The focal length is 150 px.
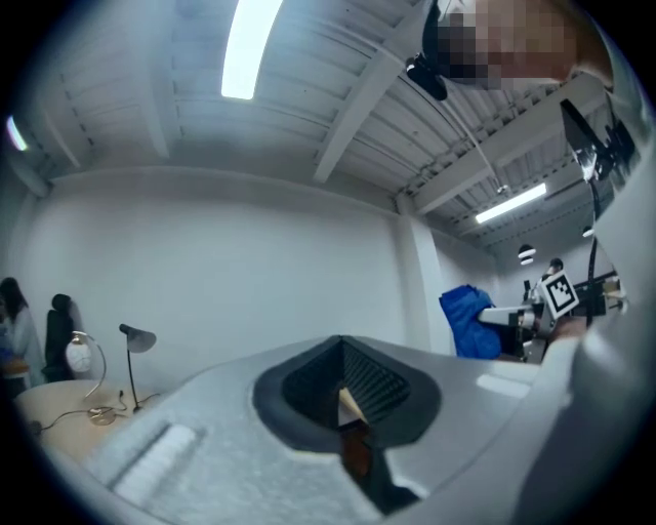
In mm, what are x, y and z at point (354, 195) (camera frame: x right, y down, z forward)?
(316, -814, 1836)

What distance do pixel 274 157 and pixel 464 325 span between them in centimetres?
192.6

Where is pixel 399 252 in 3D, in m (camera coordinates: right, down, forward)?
(0.944, -0.102, 1.969)

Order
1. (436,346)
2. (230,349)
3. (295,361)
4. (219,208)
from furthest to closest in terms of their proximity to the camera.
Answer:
(436,346) → (219,208) → (230,349) → (295,361)

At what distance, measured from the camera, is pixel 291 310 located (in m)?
1.14

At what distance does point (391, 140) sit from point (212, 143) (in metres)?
1.91

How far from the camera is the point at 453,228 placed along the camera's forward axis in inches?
123.25

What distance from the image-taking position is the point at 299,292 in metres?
1.21

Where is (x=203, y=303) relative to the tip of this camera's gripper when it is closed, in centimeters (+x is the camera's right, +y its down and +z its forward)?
(-85.6, 23.6, 75.1)

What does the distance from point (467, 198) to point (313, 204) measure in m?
2.85

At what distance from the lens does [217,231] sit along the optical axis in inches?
41.25

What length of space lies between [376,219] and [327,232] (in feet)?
2.69

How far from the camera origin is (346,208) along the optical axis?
178.8 centimetres

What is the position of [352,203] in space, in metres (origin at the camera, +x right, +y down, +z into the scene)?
(0.290, -0.711, 1.854)

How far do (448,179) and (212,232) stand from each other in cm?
275.6

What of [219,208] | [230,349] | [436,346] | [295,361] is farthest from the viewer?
[436,346]

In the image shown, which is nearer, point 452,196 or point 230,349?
point 230,349

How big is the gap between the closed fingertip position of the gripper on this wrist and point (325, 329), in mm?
1217

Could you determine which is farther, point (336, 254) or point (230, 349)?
point (336, 254)

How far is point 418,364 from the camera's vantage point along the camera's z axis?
6.2cm

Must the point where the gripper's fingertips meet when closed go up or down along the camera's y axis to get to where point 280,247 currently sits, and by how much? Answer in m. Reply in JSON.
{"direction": "up", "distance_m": 0.160}

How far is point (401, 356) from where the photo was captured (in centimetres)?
7.2

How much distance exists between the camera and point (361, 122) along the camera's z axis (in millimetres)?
999

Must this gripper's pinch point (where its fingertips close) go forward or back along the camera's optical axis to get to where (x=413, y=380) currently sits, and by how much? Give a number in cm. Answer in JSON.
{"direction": "back", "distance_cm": 5.9}

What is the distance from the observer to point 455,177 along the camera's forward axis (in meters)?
1.56

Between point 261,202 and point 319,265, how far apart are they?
0.78 metres

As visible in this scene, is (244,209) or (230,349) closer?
(230,349)
